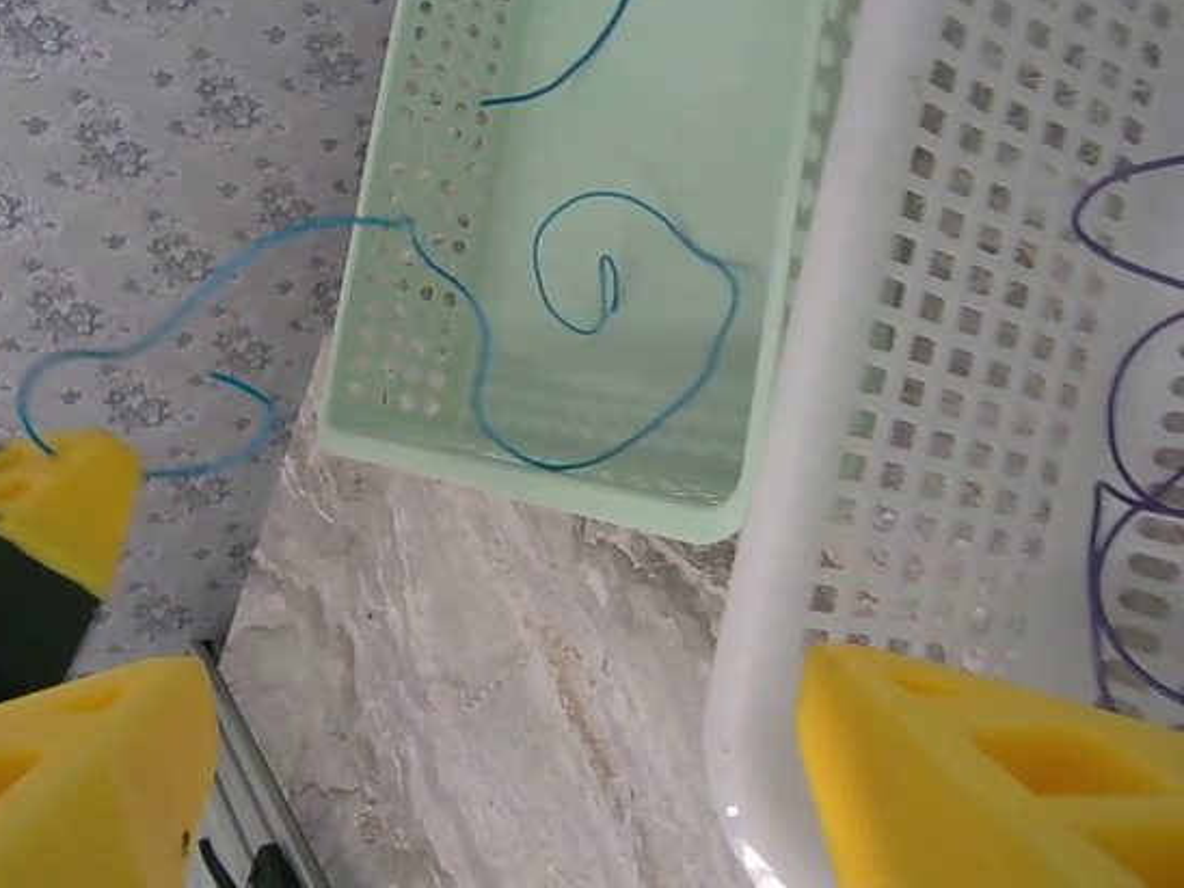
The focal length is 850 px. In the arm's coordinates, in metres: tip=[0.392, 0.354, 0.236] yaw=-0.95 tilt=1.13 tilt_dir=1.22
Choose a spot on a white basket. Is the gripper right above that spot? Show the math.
White basket: at (936, 454)
Spot straight below the gripper: (1120, 697)
Error right in the image ≈ -0.009 m
Error up in the image ≈ 0.057 m
Image right, in the arm's axes = (cos(yaw), sin(yaw)) = (cos(-0.95), sin(-0.95)) = (0.582, -0.813)
Image up, in the arm's axes = (-sin(yaw), cos(yaw)) = (0.813, 0.582)
Move = error right * image right + error up * image up = -0.009 * (0.582, -0.813) + 0.057 * (0.813, 0.582) = (0.041, 0.040) m
Goal = tip + move = (0.392, 0.354) + (0.041, 0.040) = (0.433, 0.394) m
Length of the move = sqrt(0.041^2 + 0.040^2) = 0.057 m
Lined up (within 0.02 m)? 0.057 >= 0.02, so no
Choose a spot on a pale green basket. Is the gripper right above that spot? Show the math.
Pale green basket: at (701, 115)
Spot straight below the gripper: (1120, 697)
Error right in the image ≈ -0.092 m
Error up in the image ≈ 0.241 m
Image right, in the arm's axes = (cos(yaw), sin(yaw)) = (cos(-0.95), sin(-0.95)) = (0.582, -0.813)
Image up, in the arm's axes = (-sin(yaw), cos(yaw)) = (0.813, 0.582)
Move = error right * image right + error up * image up = -0.092 * (0.582, -0.813) + 0.241 * (0.813, 0.582) = (0.142, 0.215) m
Goal = tip + move = (0.392, 0.354) + (0.142, 0.215) = (0.534, 0.569) m
Length of the move = sqrt(0.142^2 + 0.215^2) = 0.258 m
Lined up (within 0.02 m)? 0.258 >= 0.02, so no
